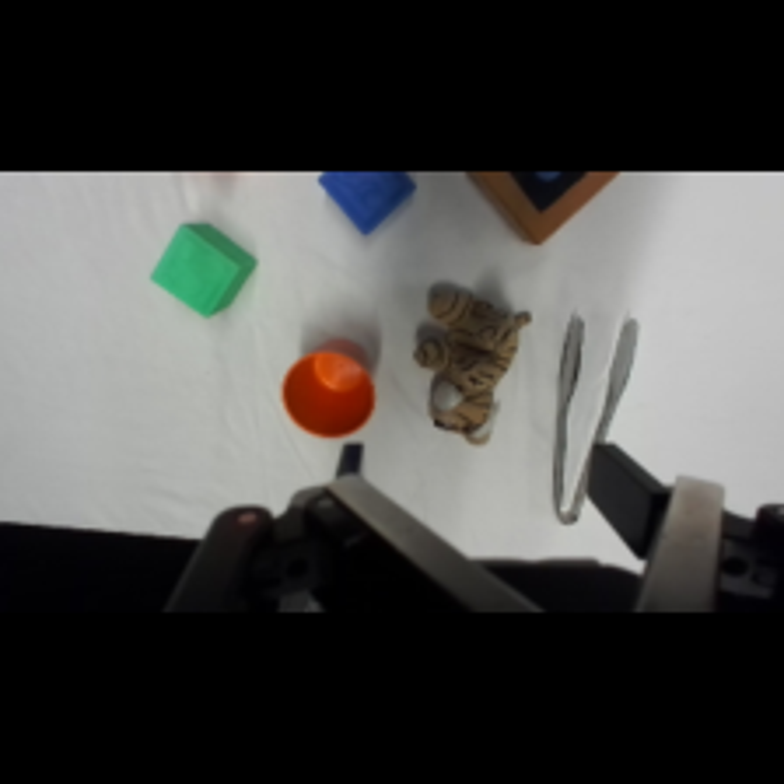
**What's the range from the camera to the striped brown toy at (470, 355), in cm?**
38.6 cm

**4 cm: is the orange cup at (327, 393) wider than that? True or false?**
True

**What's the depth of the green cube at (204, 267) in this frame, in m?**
0.359 m

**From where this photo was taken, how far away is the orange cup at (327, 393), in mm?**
437 mm

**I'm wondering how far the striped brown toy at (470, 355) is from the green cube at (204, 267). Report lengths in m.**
0.243 m

